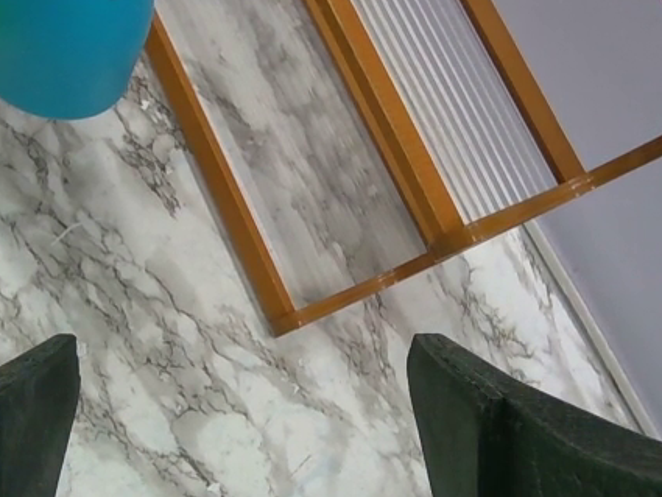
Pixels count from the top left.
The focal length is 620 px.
distance camera point column 299, row 248
0.482 m
Which one is more in the foreground, point column 246, row 33 or point column 39, row 422?
point column 39, row 422
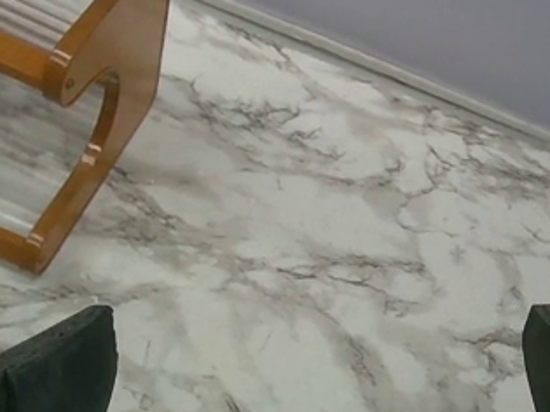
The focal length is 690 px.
distance camera point column 519, row 117
0.694 m
Which one is more in the foreground, point column 357, row 391 or point column 385, row 95?
point column 357, row 391
